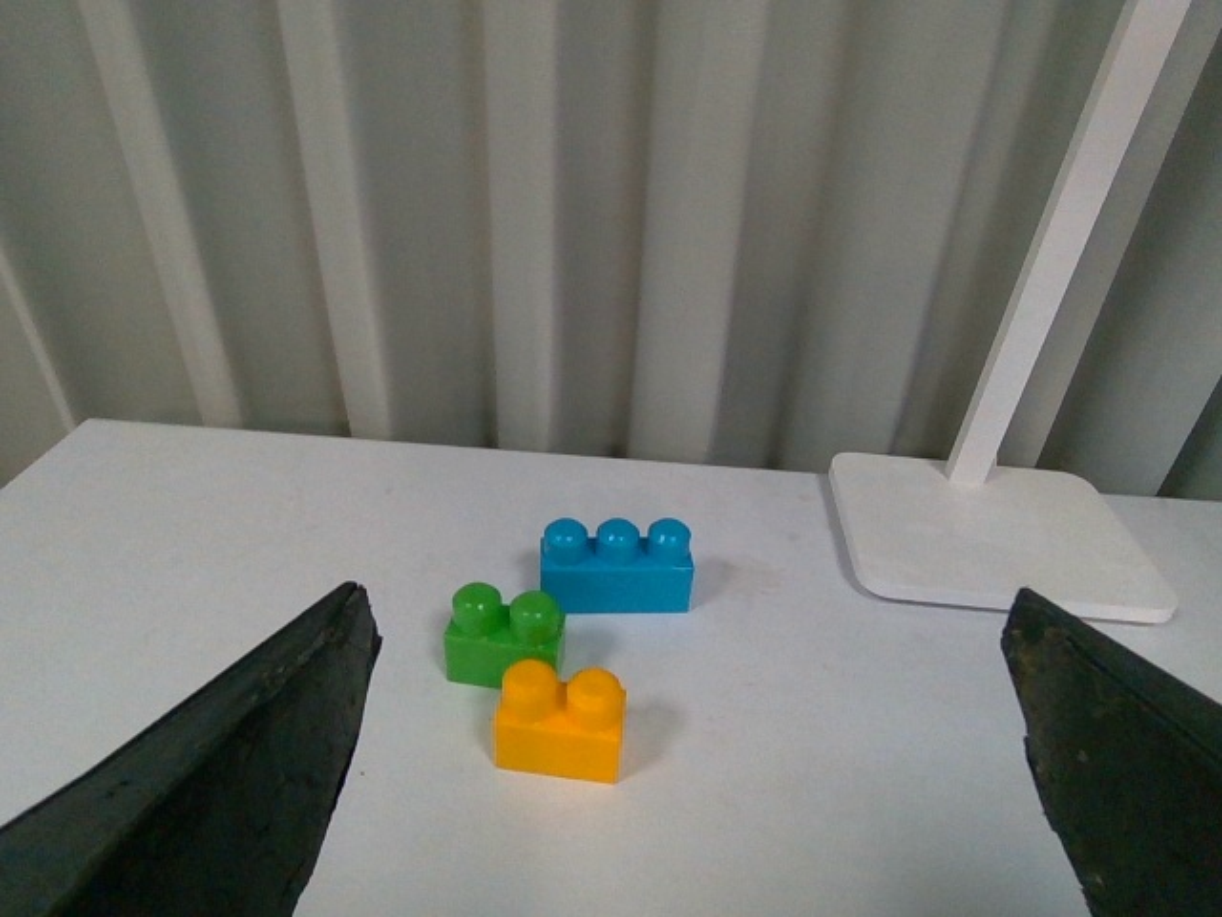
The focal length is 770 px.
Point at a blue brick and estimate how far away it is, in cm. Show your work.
Position in the image: (613, 572)
Edge pixels: (541, 565), (694, 565)
Apparent size = 694 - 541 = 153 px
Actual size ~ 9.5 cm
Distance = focal length * actual size / apparent size = 770 * 9.5 / 153 = 47.8 cm
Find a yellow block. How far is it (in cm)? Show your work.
Position in the image: (554, 726)
Edge pixels: (496, 710), (621, 728)
Apparent size = sqrt((621 - 496)**2 + (728 - 710)**2) = 126 px
Actual size ~ 6.2 cm
Distance = focal length * actual size / apparent size = 770 * 6.2 / 126 = 37.9 cm
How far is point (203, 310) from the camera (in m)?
0.64
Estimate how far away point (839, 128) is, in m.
0.56
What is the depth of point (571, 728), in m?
0.37
